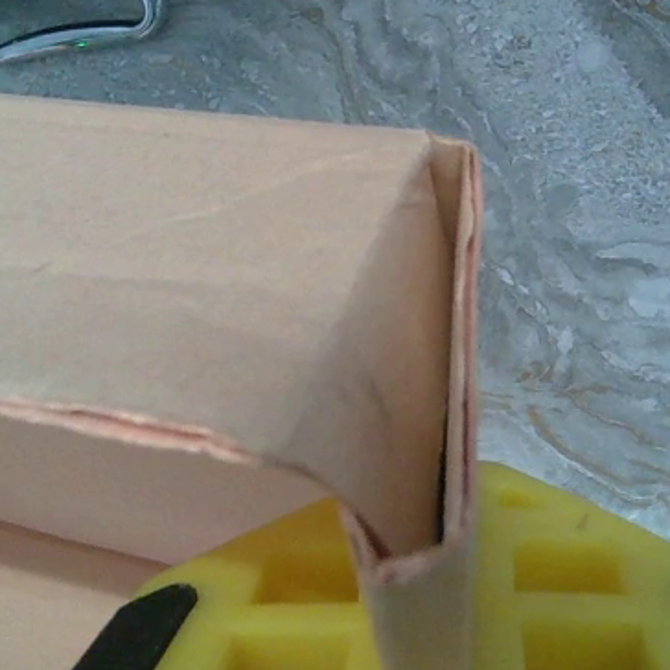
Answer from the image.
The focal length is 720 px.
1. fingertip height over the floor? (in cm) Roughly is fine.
17
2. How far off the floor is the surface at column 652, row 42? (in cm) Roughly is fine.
0
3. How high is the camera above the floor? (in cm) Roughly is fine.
27
